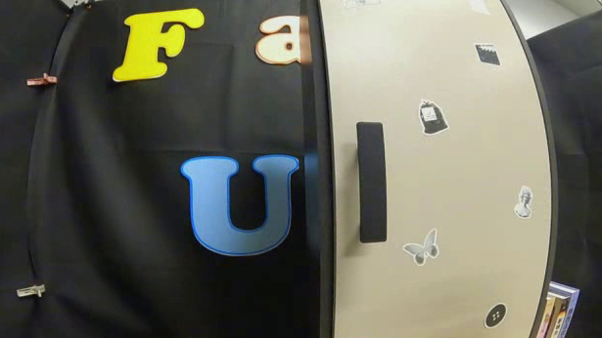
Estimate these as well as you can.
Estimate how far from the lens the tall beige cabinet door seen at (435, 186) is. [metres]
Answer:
0.345 metres.
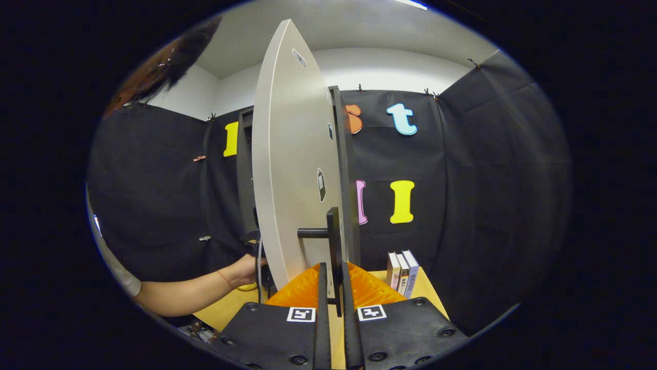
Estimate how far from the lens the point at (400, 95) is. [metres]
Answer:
0.887 metres.
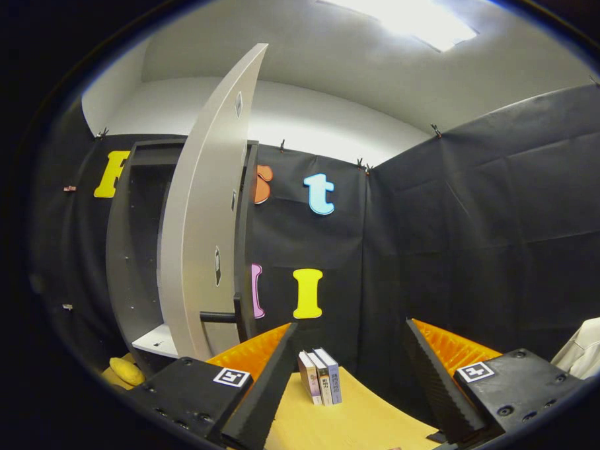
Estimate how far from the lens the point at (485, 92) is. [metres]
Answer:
0.980 metres.
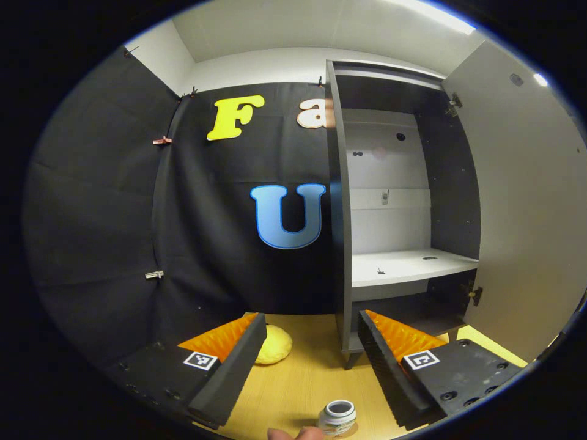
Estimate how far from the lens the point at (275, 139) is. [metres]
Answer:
0.836 metres.
